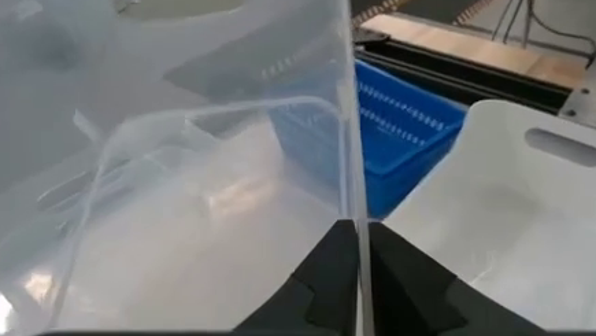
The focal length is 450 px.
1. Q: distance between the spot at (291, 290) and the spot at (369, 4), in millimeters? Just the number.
3130
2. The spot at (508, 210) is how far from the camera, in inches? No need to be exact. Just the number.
14
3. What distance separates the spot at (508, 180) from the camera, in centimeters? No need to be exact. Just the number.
37
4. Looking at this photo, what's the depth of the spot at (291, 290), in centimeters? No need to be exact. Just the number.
7
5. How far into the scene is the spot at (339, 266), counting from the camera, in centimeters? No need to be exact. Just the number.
8
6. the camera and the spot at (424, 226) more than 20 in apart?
No.
